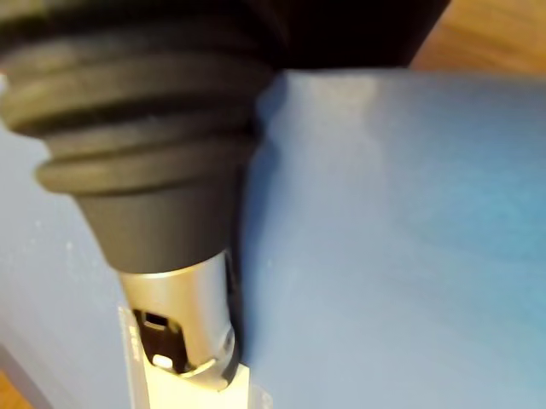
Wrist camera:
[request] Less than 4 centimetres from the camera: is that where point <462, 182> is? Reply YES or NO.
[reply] NO
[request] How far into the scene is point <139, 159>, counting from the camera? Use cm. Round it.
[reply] 6 centimetres
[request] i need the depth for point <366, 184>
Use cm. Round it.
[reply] 11 centimetres
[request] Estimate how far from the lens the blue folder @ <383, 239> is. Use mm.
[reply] 114 millimetres
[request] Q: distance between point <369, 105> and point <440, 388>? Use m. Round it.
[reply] 0.14 metres
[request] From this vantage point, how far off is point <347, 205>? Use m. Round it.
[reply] 0.12 metres
